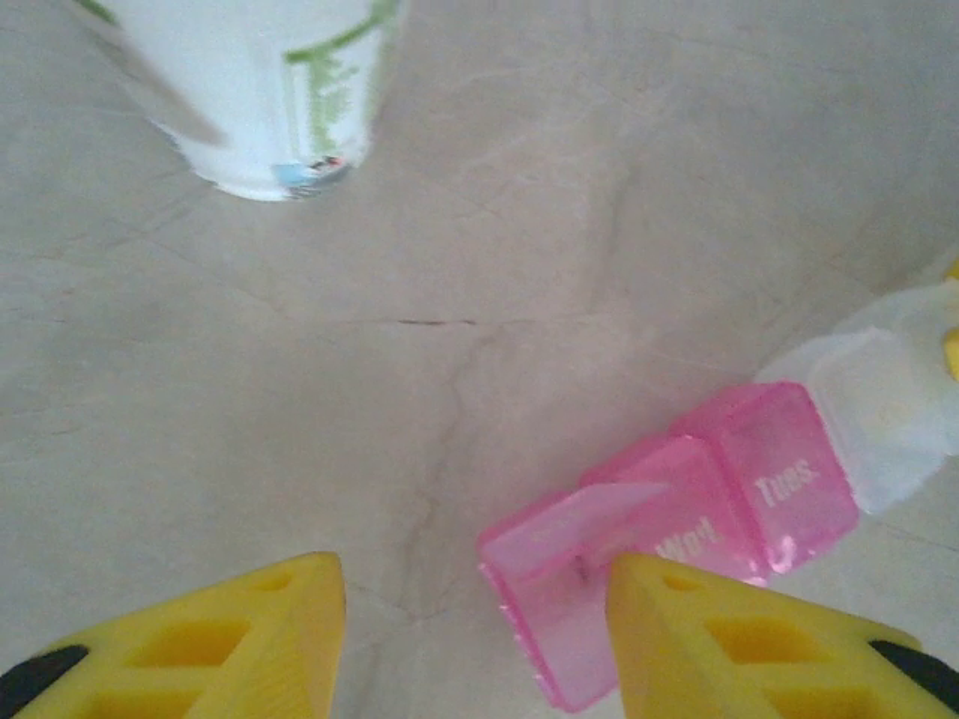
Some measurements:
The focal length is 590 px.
Tell me the horizontal and vertical moves to align the end effector with the paper cup @ x=262, y=90. [mm]
=> 28 millimetres to the left and 71 millimetres up, roughly.
Report the distance the paper cup @ x=262, y=90 lies ahead of the fingertips along the gripper's heading. [mm]
=> 17 millimetres more.
